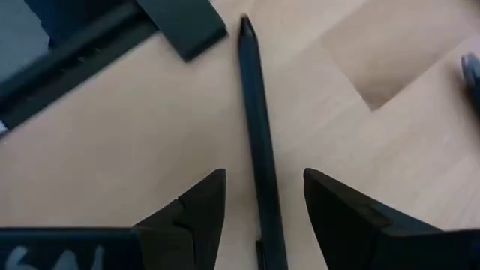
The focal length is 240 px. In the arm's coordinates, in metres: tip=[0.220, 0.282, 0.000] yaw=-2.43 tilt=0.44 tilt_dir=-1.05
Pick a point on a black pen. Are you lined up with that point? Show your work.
Black pen: pixel (259, 151)
Where the gripper would land: (264, 177)
Gap right in the picture ≈ -0.002 m
Gap up in the picture ≈ 0.012 m
Picture right, in the arm's axes = (cos(yaw), sin(yaw)) = (cos(-2.43), sin(-2.43)) = (-0.757, -0.653)
Picture up, in the arm's axes = (-sin(yaw), cos(yaw)) = (0.653, -0.757)
Move = gap right × picture right + gap up × picture up = -0.002 × (-0.757, -0.653) + 0.012 × (0.653, -0.757) = (0.009, -0.008) m
Goal = tip + move = (0.220, 0.282) + (0.009, -0.008) = (0.229, 0.274) m
Distance to move = √(0.009² + (-0.008)²) = 0.012 m
Lined up (within 0.02 m)? 0.012 < 0.02, so yes
